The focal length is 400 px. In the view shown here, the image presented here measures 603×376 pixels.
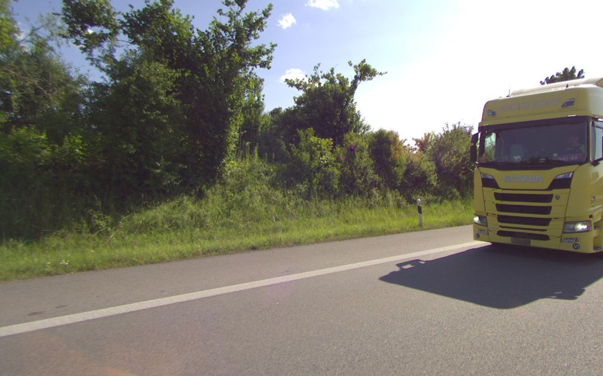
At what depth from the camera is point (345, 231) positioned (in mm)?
11852

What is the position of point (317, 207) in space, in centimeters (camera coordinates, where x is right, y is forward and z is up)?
(61, 1502, -72)

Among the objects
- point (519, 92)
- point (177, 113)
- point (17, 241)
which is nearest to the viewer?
point (17, 241)

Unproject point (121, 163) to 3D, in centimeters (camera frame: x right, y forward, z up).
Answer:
(-490, 1107, 65)

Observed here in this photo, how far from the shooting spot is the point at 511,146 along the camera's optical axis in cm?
984

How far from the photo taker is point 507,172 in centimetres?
867

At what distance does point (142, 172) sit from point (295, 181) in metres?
5.81

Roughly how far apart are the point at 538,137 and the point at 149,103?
10313 millimetres

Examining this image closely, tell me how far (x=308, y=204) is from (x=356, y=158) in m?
3.67

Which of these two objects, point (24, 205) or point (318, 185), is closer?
point (24, 205)

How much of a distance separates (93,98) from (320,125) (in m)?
12.5

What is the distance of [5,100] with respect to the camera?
1314 centimetres

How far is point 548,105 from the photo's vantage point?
8.11m

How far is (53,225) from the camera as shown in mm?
9768

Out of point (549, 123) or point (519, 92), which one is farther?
point (519, 92)

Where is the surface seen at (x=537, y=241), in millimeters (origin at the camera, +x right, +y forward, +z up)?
(4936, 8170, -1075)

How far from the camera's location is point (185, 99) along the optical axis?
12.5m

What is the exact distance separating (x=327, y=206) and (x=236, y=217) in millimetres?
4019

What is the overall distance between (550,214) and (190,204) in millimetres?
9557

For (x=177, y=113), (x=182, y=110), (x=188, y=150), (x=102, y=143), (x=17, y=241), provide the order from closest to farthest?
(x=17, y=241) → (x=102, y=143) → (x=182, y=110) → (x=177, y=113) → (x=188, y=150)

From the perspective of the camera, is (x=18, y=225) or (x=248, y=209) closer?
(x=18, y=225)

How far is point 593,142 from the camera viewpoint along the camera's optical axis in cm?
752

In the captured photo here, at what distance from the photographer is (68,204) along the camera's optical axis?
1061 cm
